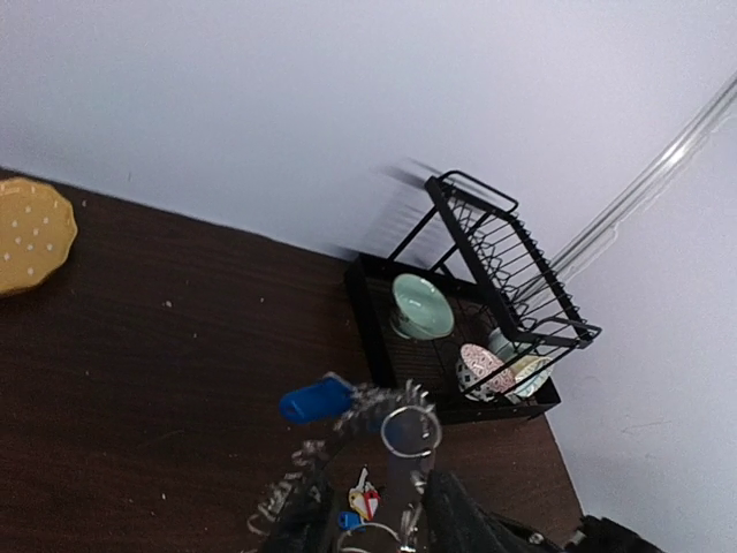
quick q: the spot at (218, 95) under 740 millimeters from the cam? Answer: yes
For the spot at (199, 153) and the spot at (127, 506), whose distance to the camera is larger? Answer: the spot at (199, 153)
What's nearer the camera in this picture, the spot at (225, 55) or the spot at (425, 156)? Answer: the spot at (225, 55)
Does the spot at (257, 81) appear deeper in the image than the spot at (324, 293)? Answer: no
Measure the spot at (324, 293) to the spot at (257, 81), straight line. Answer: ~338 millimeters
